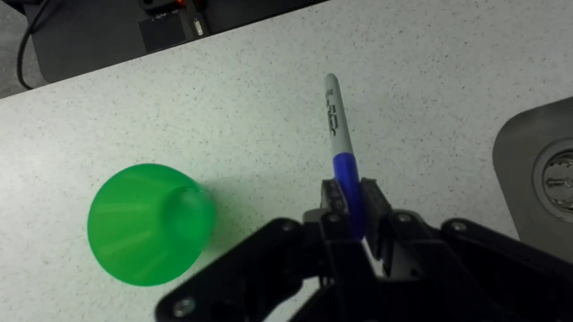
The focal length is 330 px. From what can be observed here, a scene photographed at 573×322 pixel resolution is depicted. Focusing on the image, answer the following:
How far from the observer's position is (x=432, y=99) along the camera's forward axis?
29.1 cm

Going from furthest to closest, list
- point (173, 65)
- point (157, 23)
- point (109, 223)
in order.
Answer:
1. point (157, 23)
2. point (173, 65)
3. point (109, 223)

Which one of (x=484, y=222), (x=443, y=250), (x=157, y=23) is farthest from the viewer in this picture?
(x=157, y=23)

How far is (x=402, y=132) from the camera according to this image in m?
0.289

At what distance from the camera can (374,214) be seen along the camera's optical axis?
0.141m

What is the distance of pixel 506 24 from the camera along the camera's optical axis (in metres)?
0.295

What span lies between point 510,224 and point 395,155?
0.112 meters

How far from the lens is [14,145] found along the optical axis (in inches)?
11.77

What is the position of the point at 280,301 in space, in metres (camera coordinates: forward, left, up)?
(0.117, 0.002, -0.050)

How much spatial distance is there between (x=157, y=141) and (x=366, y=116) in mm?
188

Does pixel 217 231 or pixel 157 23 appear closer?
pixel 217 231

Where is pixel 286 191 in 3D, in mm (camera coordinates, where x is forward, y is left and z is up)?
(287, 1, -26)

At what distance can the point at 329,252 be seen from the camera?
9.9 cm

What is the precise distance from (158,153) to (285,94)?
12.5 cm

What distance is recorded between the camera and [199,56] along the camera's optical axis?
30.1 cm

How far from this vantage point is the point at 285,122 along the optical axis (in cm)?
29.3

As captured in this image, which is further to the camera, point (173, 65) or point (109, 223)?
point (173, 65)

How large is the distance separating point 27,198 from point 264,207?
0.213 m

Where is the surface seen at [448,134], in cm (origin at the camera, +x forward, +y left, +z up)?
(28.8, -14.0, 2.4)

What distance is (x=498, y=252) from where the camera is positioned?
105 millimetres

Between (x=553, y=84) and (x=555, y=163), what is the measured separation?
70mm

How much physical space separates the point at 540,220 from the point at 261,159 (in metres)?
0.244

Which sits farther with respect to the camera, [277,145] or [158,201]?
[277,145]
